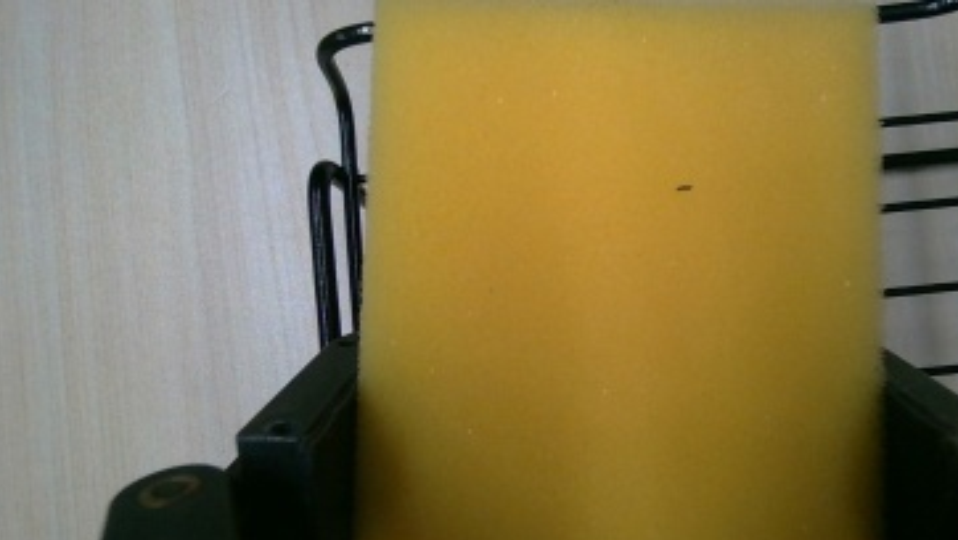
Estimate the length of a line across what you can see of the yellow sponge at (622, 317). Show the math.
Physical size ≈ 6.2 cm
Endpoints: (363, 317), (877, 317)
Apparent size = 877 - 363 = 514 px
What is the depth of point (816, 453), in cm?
6.4
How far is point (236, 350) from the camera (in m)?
0.158
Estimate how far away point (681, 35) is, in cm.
6.4
